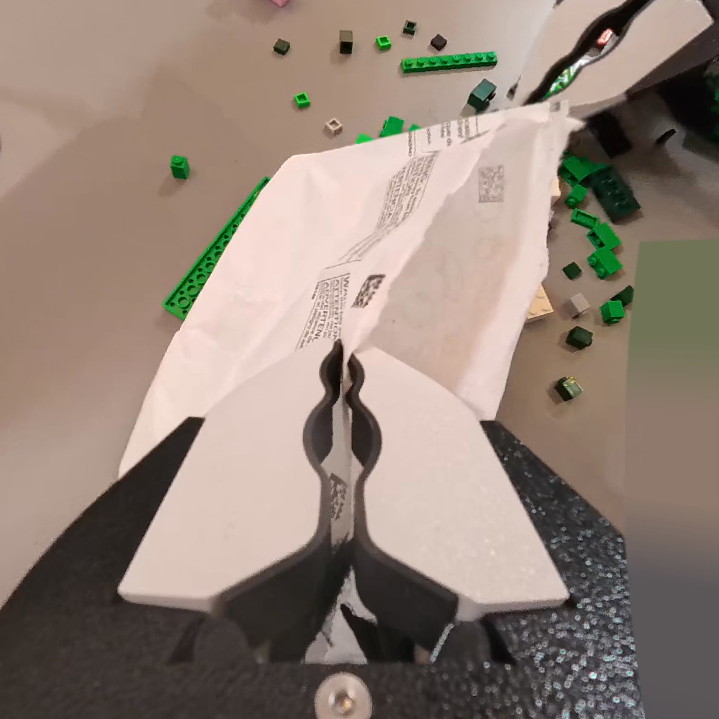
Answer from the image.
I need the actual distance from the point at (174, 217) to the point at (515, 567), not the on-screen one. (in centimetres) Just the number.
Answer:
25.8
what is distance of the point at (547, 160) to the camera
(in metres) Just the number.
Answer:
0.142
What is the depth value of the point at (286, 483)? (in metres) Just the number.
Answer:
0.080
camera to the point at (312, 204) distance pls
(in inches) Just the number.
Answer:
8.1
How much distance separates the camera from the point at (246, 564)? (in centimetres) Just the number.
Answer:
6.6
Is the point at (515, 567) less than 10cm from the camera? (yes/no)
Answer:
Yes.
